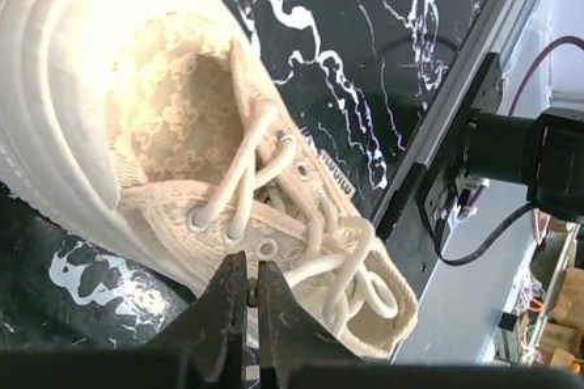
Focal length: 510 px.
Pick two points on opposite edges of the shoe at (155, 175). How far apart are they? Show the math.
True size ≈ 8.9 cm
Endpoints: (91, 240), (263, 68)
Apparent size = √((263 − 91)² + (240 − 68)²) = 243 px
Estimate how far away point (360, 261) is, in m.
0.20
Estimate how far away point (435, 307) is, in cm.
56.2
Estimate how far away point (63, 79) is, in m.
0.13
